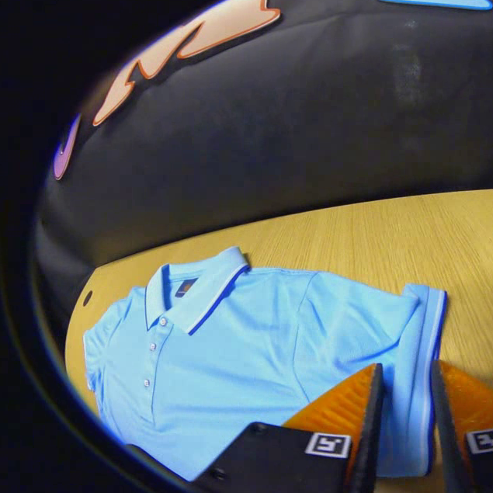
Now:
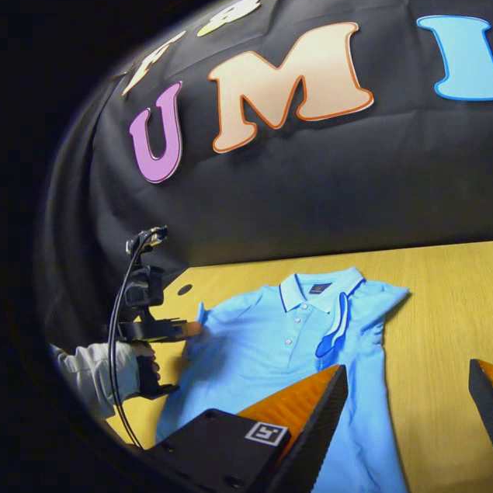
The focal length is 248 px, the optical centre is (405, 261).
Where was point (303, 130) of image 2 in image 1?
[180, 70]
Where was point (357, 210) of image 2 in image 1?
[241, 157]
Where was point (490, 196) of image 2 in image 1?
[451, 126]
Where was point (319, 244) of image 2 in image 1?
[200, 218]
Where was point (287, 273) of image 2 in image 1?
[166, 265]
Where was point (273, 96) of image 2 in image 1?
out of view
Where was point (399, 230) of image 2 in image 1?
[306, 182]
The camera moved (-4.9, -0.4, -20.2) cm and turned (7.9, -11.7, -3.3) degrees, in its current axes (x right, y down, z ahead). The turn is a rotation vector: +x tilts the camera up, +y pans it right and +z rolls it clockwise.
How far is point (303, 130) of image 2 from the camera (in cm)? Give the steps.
Match in image 1: (180, 70)
Lens distortion: too large to triangulate
Estimated depth ≈ 39.2 cm
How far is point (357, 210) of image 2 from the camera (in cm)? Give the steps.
Match in image 1: (241, 157)
Lens distortion: too large to triangulate
Estimated depth ≈ 50.2 cm
